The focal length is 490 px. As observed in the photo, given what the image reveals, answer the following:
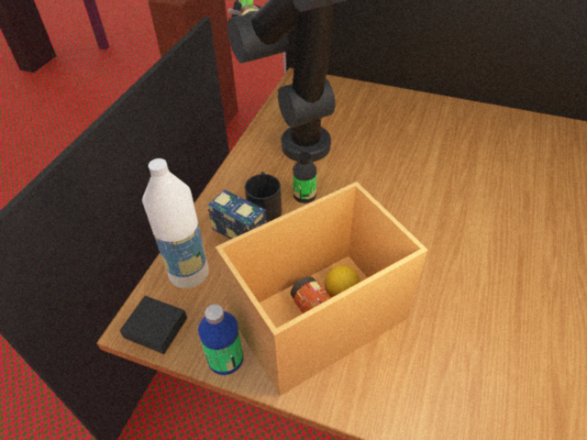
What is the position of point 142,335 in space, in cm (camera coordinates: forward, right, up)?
(94.3, -28.9, -22.0)

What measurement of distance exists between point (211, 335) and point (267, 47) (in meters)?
0.672

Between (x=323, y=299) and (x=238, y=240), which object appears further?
(x=323, y=299)

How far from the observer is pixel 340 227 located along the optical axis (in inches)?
39.62

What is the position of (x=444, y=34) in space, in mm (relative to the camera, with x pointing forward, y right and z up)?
(1387, 425, 523)

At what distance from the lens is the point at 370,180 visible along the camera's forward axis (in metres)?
1.270

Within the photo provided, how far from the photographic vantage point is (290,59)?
1620 millimetres

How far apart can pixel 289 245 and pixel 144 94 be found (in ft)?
2.412

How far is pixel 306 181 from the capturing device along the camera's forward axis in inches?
45.75

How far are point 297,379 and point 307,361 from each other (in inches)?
2.08

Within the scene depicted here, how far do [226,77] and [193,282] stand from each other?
6.539 ft

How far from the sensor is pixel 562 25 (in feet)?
4.152

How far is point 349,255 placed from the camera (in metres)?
1.091

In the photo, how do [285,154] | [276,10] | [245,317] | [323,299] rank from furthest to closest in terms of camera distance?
[285,154]
[276,10]
[323,299]
[245,317]

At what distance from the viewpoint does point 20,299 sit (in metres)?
1.140

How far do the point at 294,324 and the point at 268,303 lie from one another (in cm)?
28.3

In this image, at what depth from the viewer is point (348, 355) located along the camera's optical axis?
942 mm

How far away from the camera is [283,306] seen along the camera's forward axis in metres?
1.014

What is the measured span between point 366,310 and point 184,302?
39.4 centimetres

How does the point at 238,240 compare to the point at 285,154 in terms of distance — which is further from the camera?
the point at 285,154

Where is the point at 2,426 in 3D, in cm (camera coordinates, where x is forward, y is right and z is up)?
(179.0, -105.8, -75.2)

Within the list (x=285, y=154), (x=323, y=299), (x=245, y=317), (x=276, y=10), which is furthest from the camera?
(x=285, y=154)

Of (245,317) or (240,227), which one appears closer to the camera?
(245,317)
